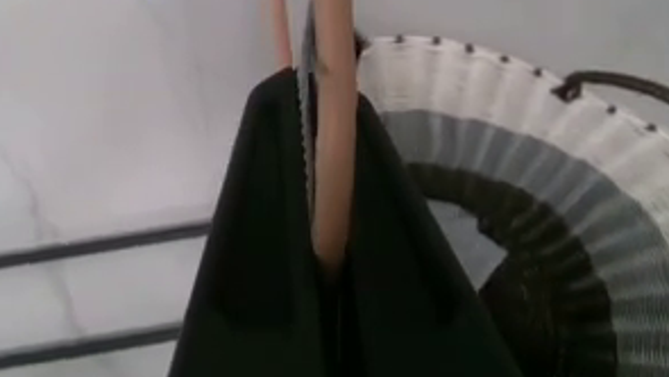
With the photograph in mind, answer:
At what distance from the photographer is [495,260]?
3.569ft

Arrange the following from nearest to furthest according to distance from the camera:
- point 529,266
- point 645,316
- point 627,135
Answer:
point 627,135 → point 645,316 → point 529,266

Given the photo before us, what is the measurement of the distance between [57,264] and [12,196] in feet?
0.437

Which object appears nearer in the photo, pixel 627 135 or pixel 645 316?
pixel 627 135

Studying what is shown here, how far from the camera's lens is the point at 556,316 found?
1.045m

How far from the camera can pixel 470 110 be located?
2.753 feet

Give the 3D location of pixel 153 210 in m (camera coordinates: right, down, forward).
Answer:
(-0.281, 0.032, 1.110)

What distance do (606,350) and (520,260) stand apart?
0.524 ft

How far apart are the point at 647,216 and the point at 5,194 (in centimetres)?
87.7

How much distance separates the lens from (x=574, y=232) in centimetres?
97.8

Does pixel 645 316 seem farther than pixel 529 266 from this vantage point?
No

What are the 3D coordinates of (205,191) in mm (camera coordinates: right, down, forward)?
(-203, 4, 1123)

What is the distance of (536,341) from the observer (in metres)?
1.057

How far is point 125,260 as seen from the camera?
1.081 meters

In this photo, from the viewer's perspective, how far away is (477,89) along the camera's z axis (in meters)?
0.796

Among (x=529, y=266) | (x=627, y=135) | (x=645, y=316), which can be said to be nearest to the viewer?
(x=627, y=135)

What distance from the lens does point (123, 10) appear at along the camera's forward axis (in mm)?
1183

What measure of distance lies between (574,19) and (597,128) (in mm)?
575

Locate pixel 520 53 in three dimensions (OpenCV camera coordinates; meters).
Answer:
(0.302, -0.226, 1.246)

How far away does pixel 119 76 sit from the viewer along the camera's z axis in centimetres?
115.7

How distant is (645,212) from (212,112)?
0.636 meters

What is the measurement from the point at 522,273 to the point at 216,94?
0.531 meters
